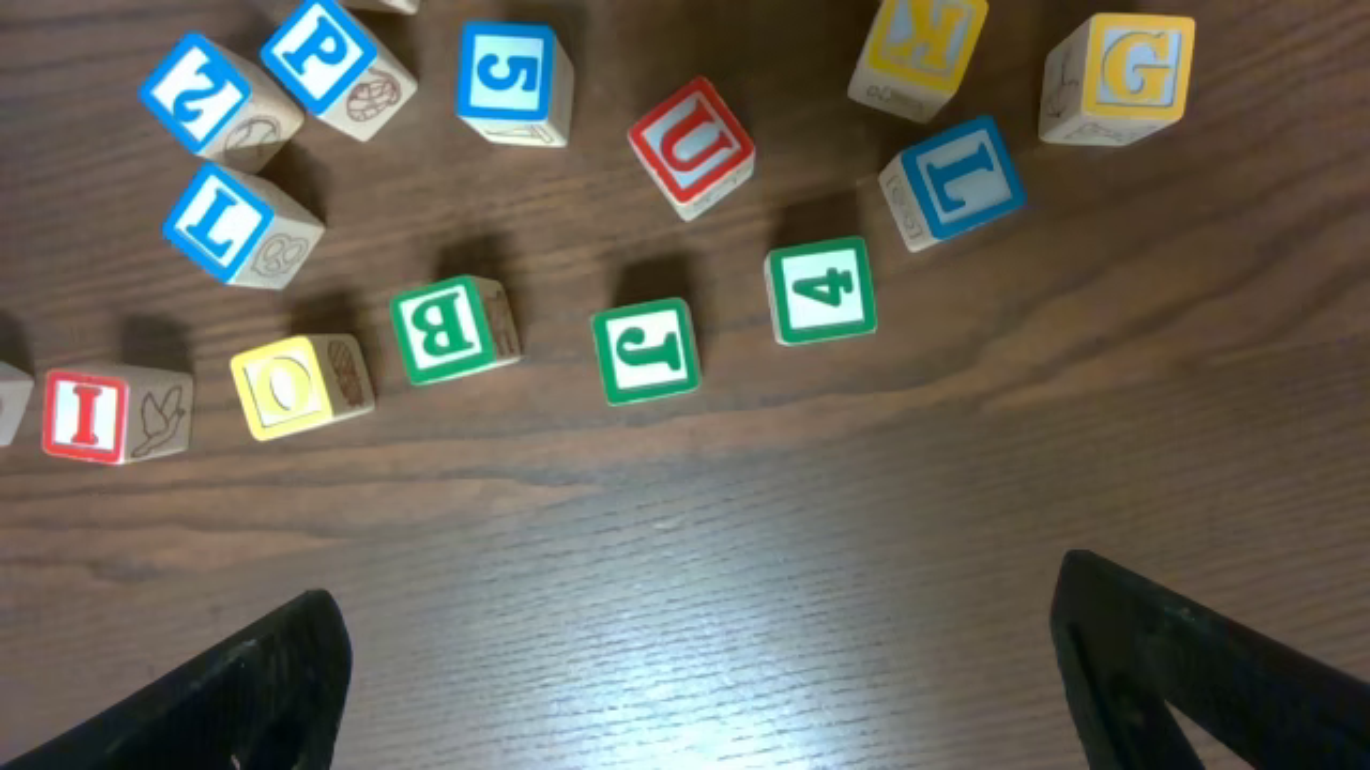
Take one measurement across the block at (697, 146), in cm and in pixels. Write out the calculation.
Actual span ≈ 3.0 cm
Edge pixels: (654, 177), (734, 120)
Apparent span = sqrt((734 - 654)^2 + (177 - 120)^2) = 98 px
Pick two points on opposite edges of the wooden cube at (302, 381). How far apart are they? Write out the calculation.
Actual span ≈ 3.0 cm
Edge pixels: (290, 338), (315, 426)
Apparent span = sqrt((315 - 290)^2 + (426 - 338)^2) = 91 px
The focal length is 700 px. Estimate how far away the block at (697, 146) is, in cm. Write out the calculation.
Depth = focal length * actual span / apparent span = 700 * 3.0 / 98 = 21.4 cm
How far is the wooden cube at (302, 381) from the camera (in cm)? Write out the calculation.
Depth = focal length * actual span / apparent span = 700 * 3.0 / 91 = 23.1 cm
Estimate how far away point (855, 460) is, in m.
0.248
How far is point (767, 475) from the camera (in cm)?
25.1
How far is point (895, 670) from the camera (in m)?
0.252
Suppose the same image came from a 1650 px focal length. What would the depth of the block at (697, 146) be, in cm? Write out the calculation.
Depth = focal length * actual span / apparent span = 1650 * 3.0 / 98 = 50.5 cm
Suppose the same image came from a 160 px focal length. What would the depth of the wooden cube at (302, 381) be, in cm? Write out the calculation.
Depth = focal length * actual span / apparent span = 160 * 3.0 / 91 = 5.3 cm
